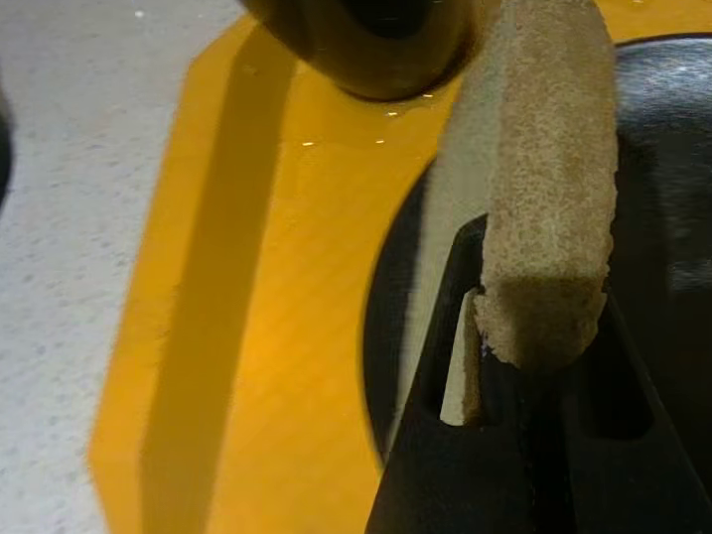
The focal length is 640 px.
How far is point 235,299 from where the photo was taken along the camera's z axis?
0.259 meters

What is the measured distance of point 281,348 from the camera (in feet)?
0.815

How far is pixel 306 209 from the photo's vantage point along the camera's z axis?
0.264 metres

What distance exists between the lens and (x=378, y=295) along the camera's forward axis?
22.1 cm

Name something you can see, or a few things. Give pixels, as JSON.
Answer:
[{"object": "tan crust", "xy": [546, 161]}]

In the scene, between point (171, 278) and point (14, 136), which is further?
point (14, 136)

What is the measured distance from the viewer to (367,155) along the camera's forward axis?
25.9 cm

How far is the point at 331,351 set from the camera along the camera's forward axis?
0.238m

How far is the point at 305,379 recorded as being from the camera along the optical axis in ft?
0.786

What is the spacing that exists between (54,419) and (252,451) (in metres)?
0.096

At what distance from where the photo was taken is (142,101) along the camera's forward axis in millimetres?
323

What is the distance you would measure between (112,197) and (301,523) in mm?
174

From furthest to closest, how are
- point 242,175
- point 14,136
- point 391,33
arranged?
point 14,136 → point 242,175 → point 391,33

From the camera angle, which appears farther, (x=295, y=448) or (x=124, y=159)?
(x=124, y=159)

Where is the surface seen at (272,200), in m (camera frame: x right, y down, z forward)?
(-0.033, -0.027, 0.273)

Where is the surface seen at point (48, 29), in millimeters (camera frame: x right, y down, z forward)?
(-162, -127, 370)

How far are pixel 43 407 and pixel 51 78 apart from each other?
0.172m

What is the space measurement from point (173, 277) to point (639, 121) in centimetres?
17.4
